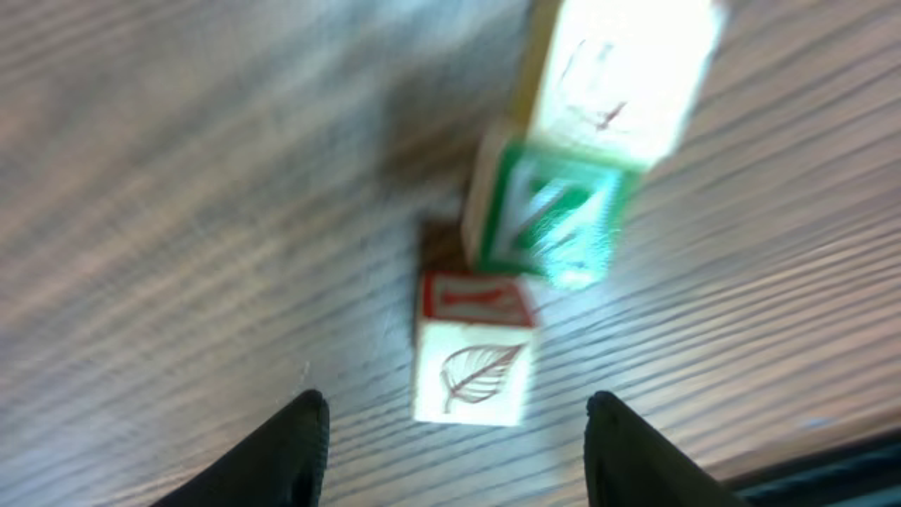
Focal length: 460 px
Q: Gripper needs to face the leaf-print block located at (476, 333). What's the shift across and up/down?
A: 7 mm right; 6 mm up
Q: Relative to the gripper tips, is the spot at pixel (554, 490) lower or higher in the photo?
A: lower
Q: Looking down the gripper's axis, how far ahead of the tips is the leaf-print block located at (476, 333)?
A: 21 mm
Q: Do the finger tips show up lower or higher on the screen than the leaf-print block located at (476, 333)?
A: lower
